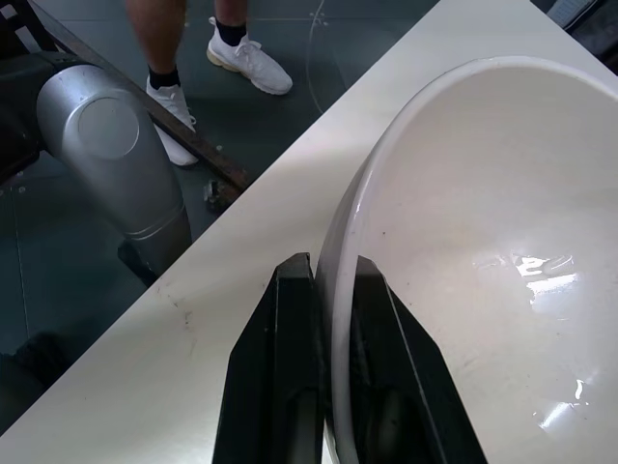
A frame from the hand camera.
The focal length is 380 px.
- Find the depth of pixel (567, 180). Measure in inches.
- 5.1 inches
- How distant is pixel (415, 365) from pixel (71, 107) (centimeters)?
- 35.0 centimeters
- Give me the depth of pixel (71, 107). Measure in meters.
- 0.312 meters
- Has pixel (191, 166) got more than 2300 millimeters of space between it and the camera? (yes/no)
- No
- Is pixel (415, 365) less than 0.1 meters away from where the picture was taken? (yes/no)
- Yes
